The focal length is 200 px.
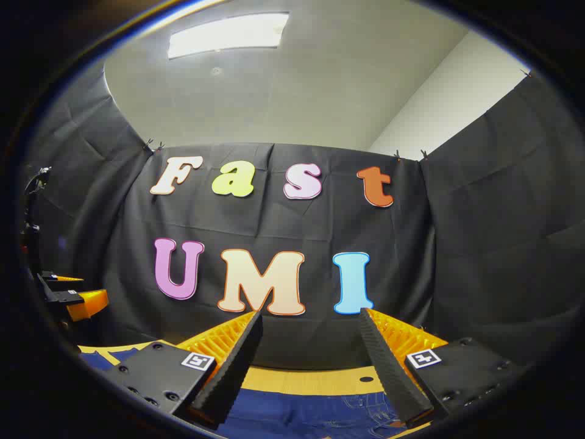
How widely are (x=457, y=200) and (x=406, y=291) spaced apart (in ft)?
2.059

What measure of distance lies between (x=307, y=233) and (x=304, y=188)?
0.299 meters

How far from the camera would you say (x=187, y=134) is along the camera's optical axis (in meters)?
2.808

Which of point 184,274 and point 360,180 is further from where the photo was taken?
point 360,180

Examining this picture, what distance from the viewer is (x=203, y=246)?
884mm

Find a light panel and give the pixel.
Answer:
(226, 33)

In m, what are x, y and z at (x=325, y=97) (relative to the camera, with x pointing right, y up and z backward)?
(0.377, 1.858, -2.097)

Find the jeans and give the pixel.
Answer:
(312, 414)

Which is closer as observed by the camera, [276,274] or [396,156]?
[276,274]

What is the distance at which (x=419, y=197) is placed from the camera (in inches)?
40.12

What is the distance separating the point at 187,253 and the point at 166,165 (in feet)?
2.754

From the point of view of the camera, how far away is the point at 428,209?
968 millimetres

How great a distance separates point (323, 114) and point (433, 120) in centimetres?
154.5

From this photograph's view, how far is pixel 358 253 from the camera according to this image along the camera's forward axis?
85.3 centimetres

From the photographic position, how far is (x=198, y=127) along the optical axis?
266.3 cm

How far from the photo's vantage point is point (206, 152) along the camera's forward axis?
4.072 ft

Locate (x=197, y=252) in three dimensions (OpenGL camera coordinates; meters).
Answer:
(-0.471, -0.178, -0.862)

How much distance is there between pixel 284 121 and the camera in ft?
8.528

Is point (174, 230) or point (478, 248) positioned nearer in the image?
point (478, 248)
